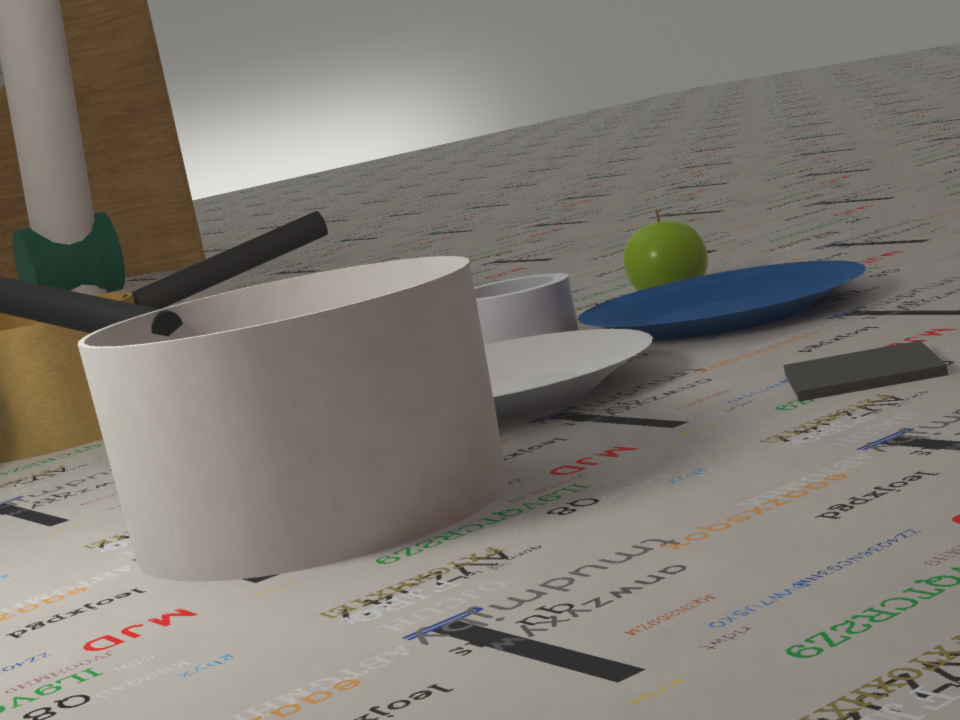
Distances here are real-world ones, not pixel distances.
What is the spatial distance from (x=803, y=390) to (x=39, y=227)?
819mm

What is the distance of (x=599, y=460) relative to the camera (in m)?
0.872

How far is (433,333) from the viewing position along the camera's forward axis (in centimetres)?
79.5

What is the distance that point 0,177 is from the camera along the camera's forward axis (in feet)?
9.523

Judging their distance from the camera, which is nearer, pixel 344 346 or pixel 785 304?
pixel 344 346

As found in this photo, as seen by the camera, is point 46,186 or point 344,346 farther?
point 46,186

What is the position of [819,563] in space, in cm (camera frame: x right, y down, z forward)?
(12.8, 7.7, 63.8)

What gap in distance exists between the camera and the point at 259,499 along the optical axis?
771 millimetres

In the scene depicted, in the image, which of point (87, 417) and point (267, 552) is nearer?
point (267, 552)

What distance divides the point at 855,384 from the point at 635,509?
20.3cm

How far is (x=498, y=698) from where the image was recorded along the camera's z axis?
566mm

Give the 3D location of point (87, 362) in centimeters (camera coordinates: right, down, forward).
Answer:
(-18.9, 0.1, 81.3)

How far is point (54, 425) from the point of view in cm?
123.5

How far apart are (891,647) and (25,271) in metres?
1.125

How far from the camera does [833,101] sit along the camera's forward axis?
3.902 meters

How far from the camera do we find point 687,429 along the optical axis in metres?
0.902

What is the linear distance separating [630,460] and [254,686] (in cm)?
29.0

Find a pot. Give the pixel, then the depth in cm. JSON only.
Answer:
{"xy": [289, 414], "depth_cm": 76.3}
